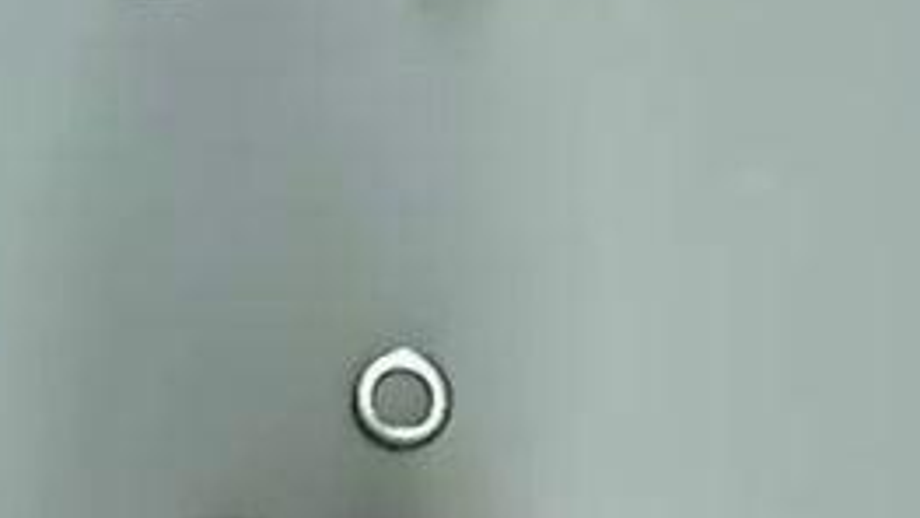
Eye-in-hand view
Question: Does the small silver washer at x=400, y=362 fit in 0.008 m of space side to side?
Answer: No

